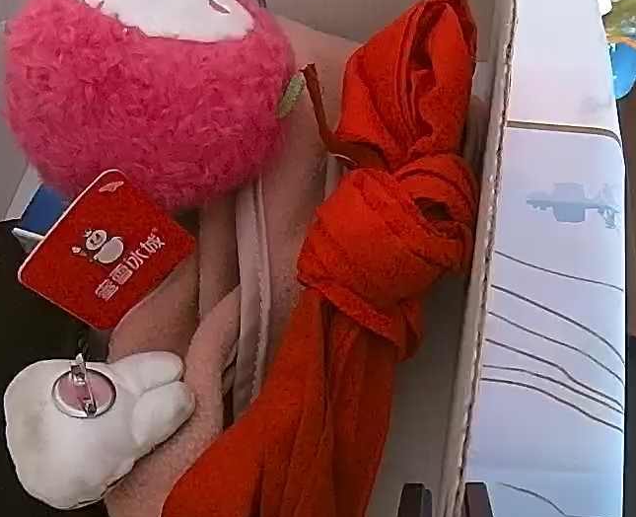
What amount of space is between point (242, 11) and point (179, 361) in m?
0.110

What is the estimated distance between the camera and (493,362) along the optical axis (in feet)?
0.445

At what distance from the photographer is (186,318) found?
0.756ft

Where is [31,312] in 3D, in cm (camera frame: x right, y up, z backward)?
(-10.1, -1.7, -24.5)

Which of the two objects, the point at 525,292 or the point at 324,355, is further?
the point at 324,355

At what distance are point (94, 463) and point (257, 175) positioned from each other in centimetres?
10.4

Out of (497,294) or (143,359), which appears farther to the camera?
(143,359)

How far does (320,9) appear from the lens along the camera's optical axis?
299 mm

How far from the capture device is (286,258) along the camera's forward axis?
9.06 inches

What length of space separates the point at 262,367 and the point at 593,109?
116 mm

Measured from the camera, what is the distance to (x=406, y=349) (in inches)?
7.97

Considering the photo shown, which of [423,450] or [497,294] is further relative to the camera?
[423,450]

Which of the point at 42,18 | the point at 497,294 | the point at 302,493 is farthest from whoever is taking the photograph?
the point at 42,18

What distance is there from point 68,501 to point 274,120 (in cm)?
12.4

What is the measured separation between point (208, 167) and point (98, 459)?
89 millimetres

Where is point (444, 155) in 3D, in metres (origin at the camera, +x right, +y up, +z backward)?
(0.036, 0.030, -0.210)

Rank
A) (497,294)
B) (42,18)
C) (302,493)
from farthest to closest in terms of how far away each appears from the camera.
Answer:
(42,18), (302,493), (497,294)

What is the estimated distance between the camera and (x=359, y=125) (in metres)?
0.220

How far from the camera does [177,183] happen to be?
0.702ft

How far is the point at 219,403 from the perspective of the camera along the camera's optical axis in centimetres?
20.4

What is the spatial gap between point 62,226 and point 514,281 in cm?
12.8

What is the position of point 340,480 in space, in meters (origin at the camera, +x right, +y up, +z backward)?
(0.005, -0.058, -0.188)

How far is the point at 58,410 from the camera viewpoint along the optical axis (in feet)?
0.601
